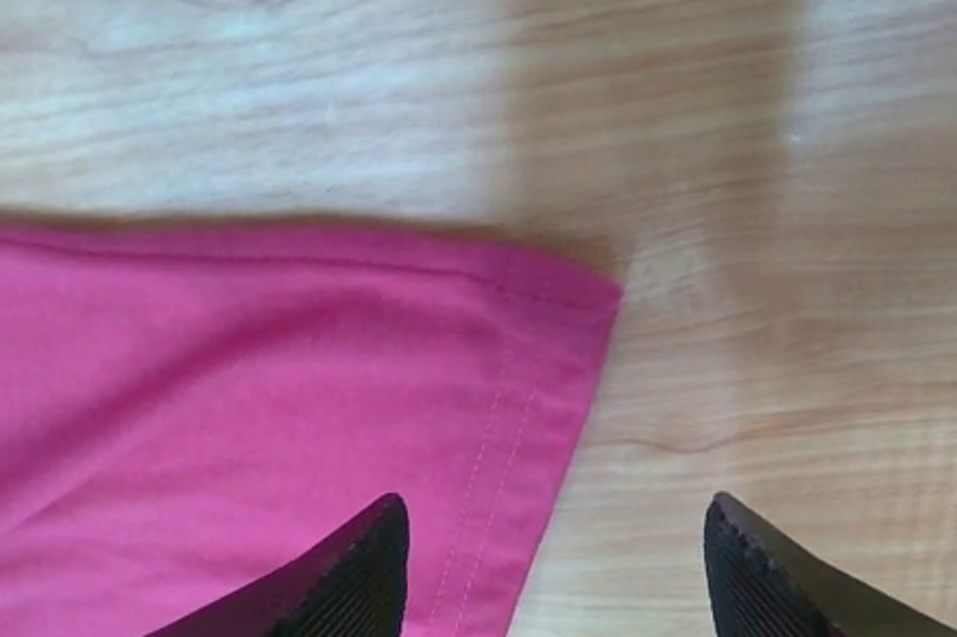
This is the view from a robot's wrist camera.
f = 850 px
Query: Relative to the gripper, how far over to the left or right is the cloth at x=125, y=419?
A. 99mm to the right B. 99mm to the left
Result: B. 99mm to the left
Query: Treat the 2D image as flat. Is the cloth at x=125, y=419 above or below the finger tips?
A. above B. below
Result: A. above
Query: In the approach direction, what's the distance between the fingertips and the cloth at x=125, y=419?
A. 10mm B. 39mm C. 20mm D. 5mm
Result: B. 39mm
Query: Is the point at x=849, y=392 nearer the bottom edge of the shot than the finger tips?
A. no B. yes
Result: A. no
